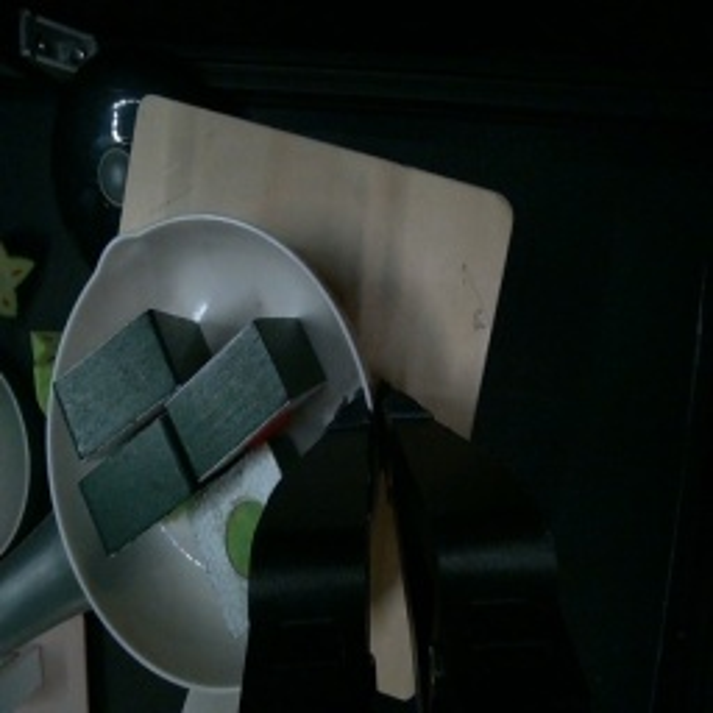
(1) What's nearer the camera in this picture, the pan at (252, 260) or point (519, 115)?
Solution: The pan at (252, 260).
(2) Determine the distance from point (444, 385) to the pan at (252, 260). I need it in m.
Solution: 0.079m.
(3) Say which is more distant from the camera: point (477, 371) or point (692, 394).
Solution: Point (692, 394).
